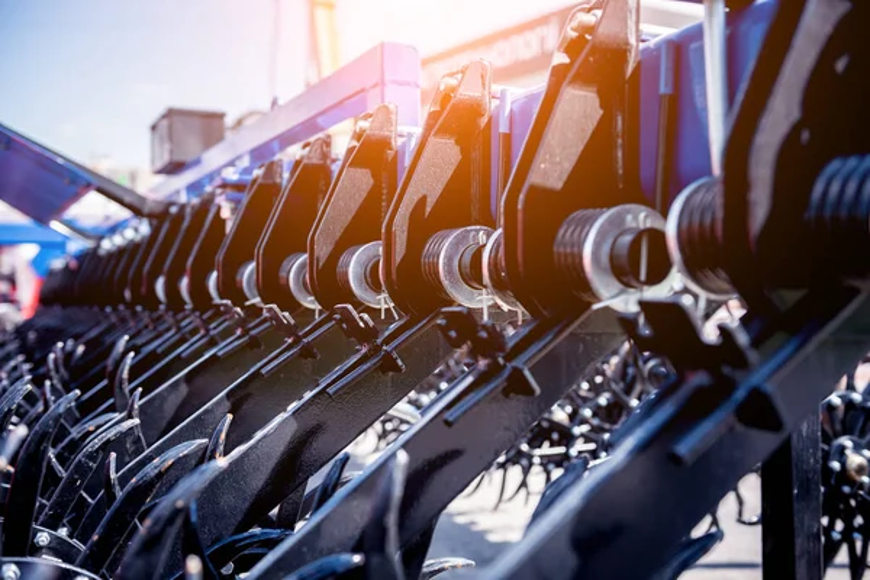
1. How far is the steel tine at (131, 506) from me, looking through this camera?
1.40 meters
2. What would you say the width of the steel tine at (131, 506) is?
0.03 meters
